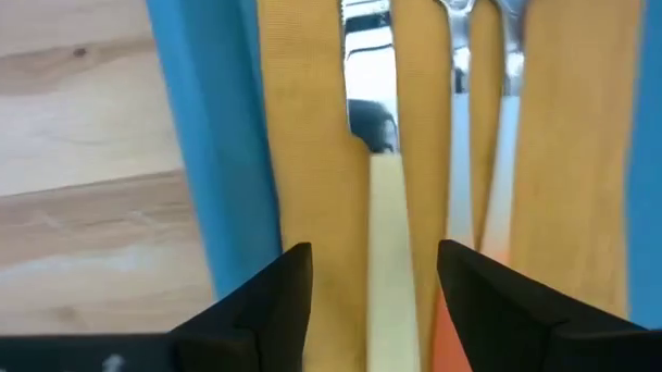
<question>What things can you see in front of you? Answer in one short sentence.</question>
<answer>I see a knife with a cream handle and two other metal-topped utensils on an orange-yellow surface with blue edges, a wooden surface, and my black gripper fingers.</answer>
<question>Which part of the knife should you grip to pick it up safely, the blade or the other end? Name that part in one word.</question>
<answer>Handle</answer>
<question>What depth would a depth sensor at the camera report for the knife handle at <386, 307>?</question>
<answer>11.7cm.</answer>
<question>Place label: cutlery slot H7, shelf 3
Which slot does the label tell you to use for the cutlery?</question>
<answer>Slot H7</answer>
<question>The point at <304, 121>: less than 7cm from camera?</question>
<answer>No.</answer>
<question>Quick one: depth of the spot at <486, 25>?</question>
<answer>10.9cm.</answer>
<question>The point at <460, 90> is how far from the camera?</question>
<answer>11.2cm.</answer>
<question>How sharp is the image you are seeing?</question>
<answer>Slightly blurry</answer>
